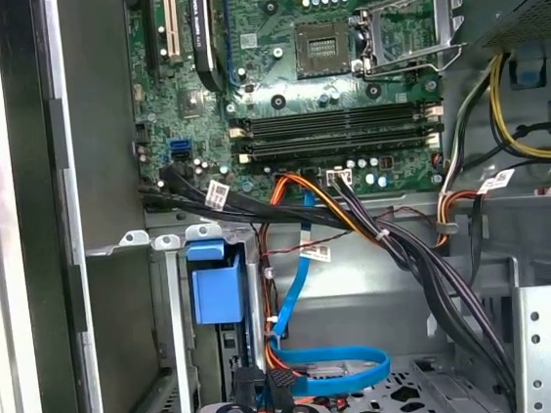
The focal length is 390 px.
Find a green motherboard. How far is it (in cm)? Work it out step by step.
Pixel: (295, 107)
Opposite edges: (133, 98), (440, 98)
Apparent span = 440 - 133 = 307 px
Physical span ~ 24.6 cm
Distance = focal length * physical span / apparent span = 390 * 24.6 / 307 = 31.3 cm
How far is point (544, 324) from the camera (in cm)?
16.5
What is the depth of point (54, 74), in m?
0.175
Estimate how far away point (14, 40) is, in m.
0.169
